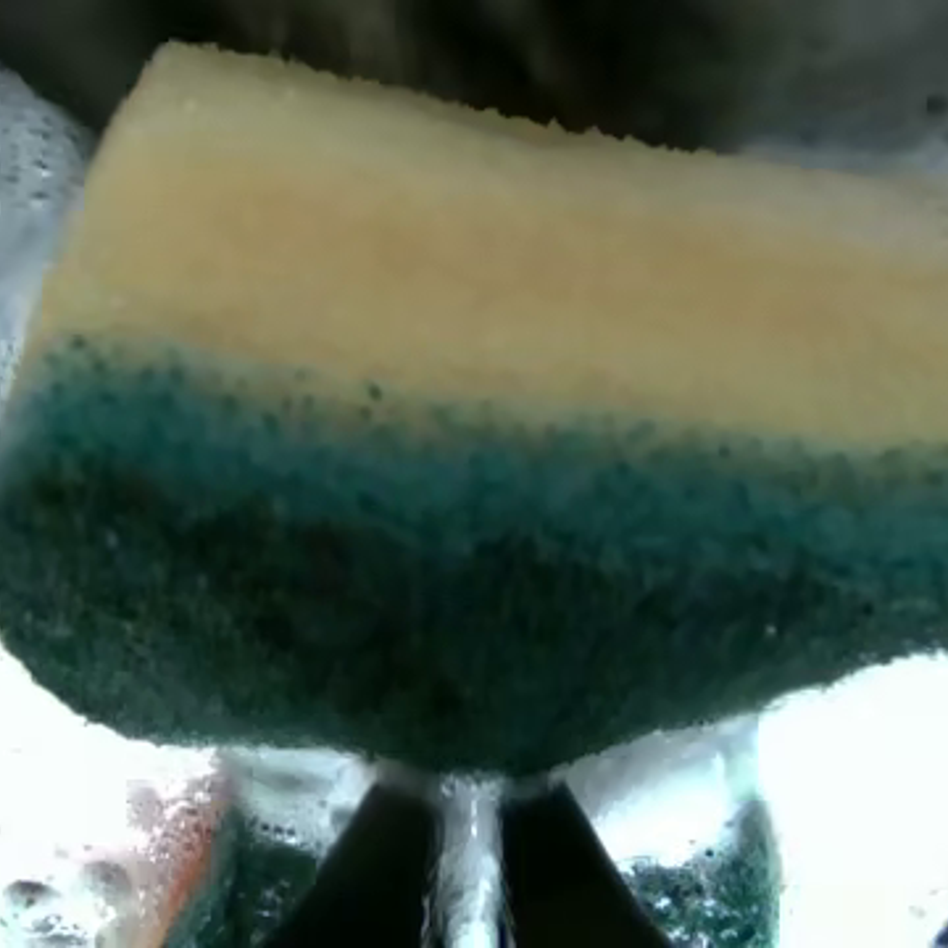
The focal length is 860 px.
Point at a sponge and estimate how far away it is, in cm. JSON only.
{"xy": [543, 435], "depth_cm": 5.8}
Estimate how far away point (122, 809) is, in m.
0.10
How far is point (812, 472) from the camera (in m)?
0.06
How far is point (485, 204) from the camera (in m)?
0.06
